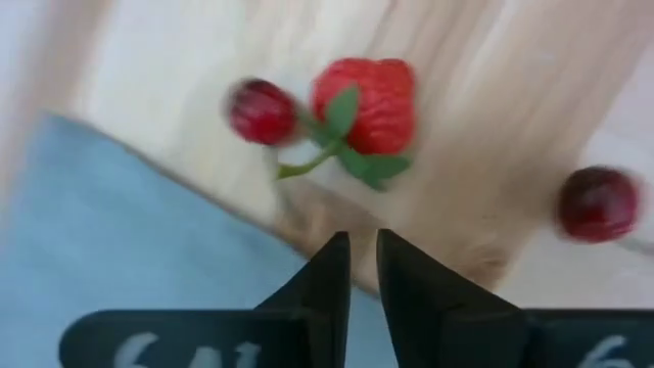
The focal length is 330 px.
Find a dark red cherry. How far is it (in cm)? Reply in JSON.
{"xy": [264, 110], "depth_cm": 10.6}
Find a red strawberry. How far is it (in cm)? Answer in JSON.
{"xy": [369, 102], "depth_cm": 9.3}
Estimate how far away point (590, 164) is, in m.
0.106
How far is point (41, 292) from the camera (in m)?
0.146
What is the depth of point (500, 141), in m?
0.110
